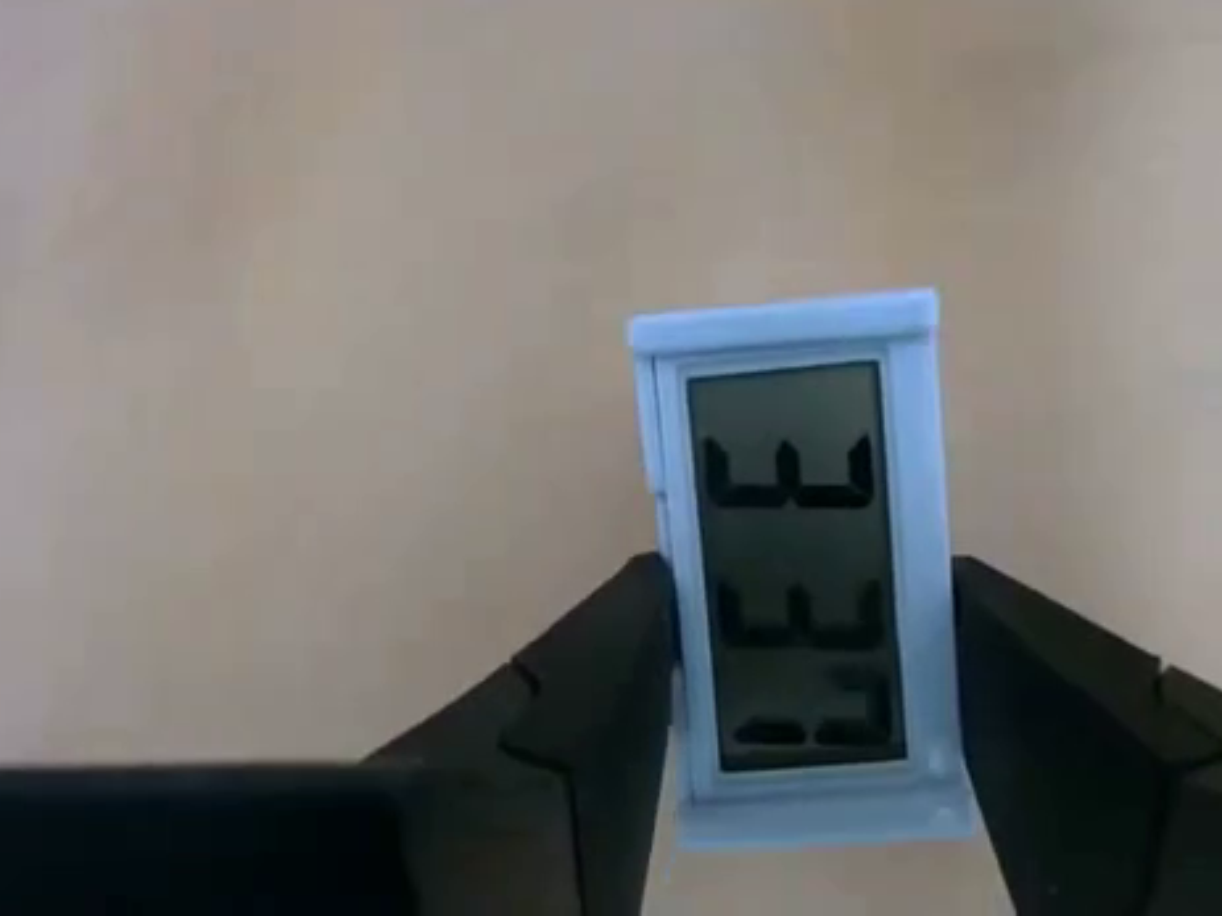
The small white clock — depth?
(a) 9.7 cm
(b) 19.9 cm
(a) 9.7 cm
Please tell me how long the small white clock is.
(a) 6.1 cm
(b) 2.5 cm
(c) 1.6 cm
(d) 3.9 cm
(a) 6.1 cm
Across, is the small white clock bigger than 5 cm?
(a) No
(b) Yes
(a) No
